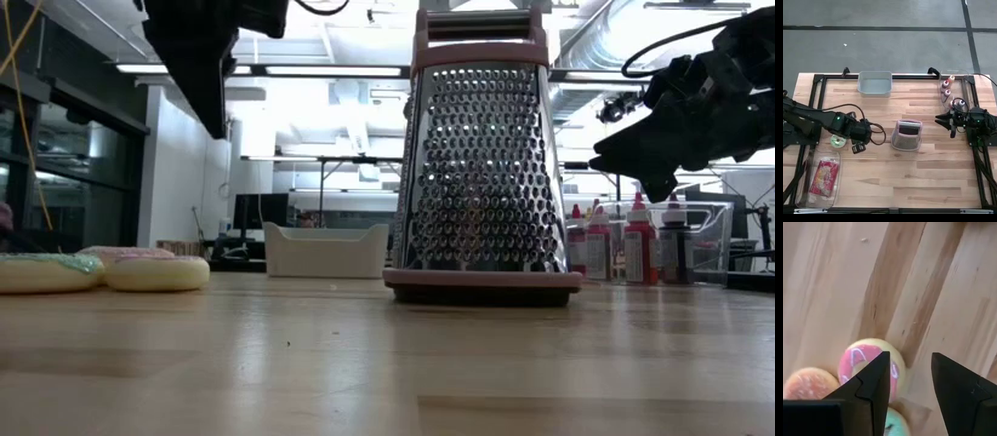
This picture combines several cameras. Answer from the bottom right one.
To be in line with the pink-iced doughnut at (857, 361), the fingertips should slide 5 centimeters left.
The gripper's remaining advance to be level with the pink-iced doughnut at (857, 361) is 11 centimeters.
